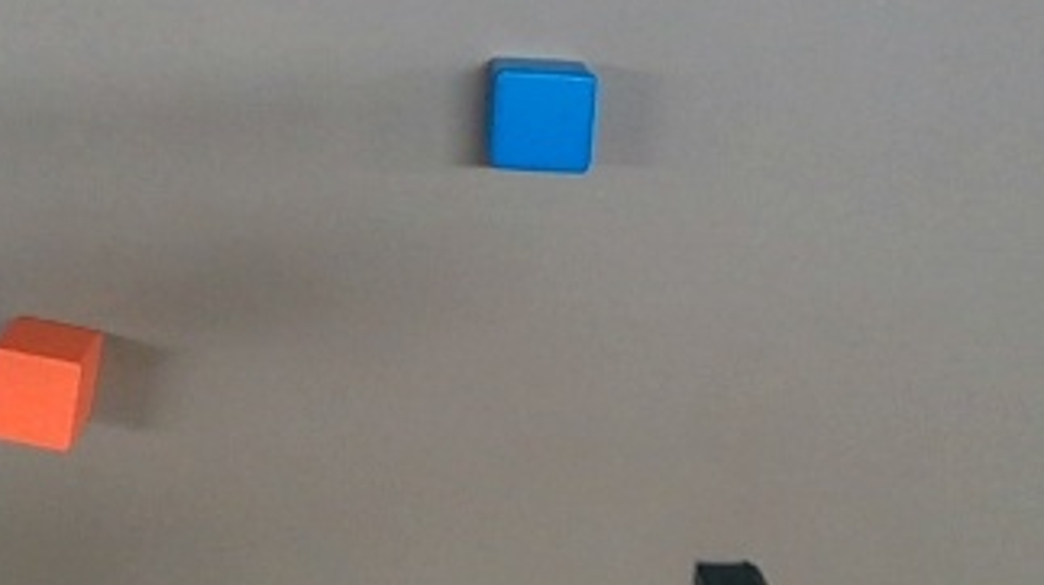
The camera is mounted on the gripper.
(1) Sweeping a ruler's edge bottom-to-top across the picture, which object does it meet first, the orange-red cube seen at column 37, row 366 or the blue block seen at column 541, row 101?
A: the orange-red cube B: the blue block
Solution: A
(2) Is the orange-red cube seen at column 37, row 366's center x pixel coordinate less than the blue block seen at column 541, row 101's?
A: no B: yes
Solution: B
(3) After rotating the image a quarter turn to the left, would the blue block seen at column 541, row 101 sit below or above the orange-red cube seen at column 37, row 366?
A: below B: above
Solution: B
